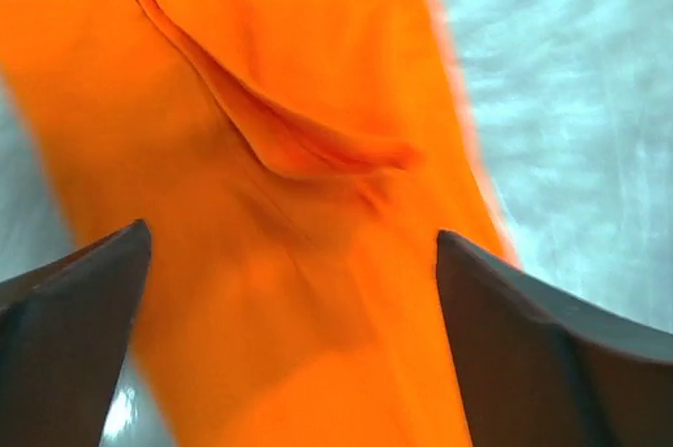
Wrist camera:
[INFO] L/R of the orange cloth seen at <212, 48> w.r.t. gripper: Left.
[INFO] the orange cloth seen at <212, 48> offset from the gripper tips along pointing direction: 8.1 cm.
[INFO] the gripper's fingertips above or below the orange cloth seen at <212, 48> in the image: Below.
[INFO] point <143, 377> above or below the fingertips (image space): Below.
